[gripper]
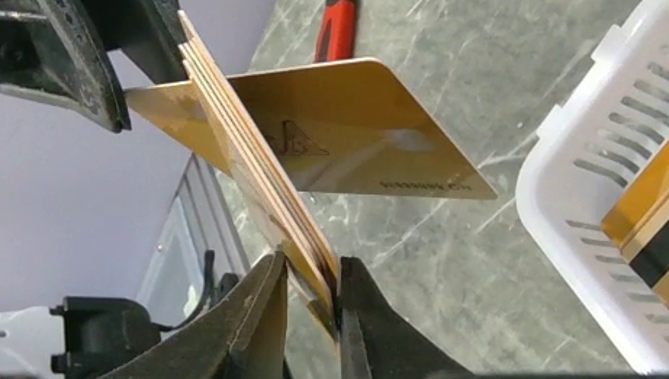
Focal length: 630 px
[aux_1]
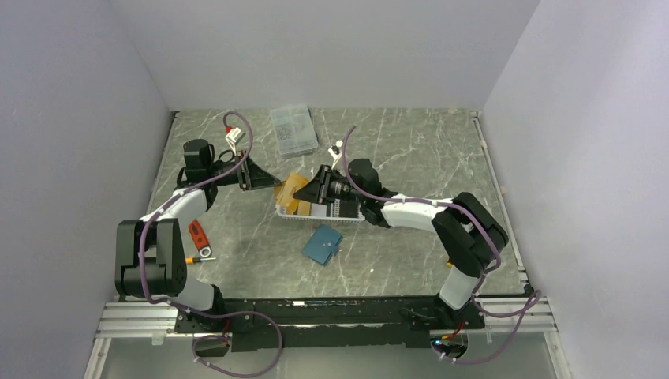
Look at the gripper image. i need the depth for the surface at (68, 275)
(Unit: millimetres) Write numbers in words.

seven hundred forty-four millimetres

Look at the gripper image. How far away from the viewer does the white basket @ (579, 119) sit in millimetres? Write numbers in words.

two hundred thirty-five millimetres

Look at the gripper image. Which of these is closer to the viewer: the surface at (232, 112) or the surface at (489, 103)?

the surface at (232, 112)

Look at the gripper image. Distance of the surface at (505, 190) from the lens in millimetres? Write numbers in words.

three hundred thirteen millimetres

